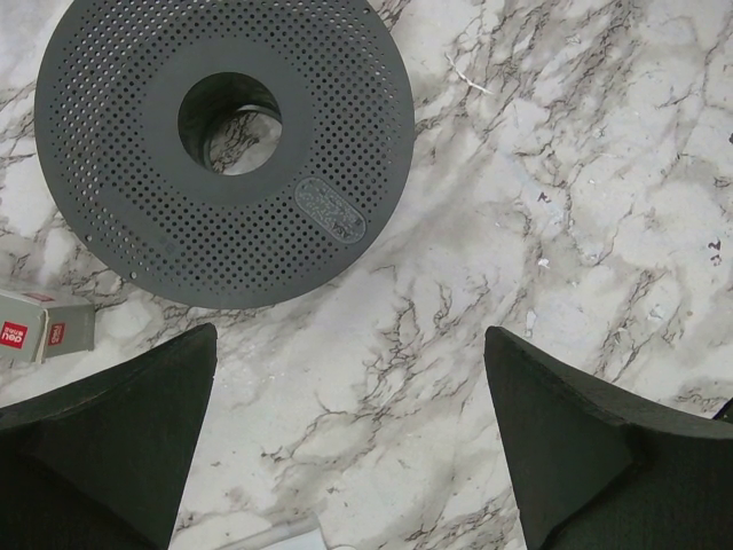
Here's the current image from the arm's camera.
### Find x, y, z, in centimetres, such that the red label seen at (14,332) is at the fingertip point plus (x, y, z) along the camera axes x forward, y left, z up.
9.5, 18.9, -1.0

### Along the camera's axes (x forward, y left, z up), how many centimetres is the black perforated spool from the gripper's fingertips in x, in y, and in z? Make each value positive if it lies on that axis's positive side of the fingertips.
8.5, 11.4, 12.7

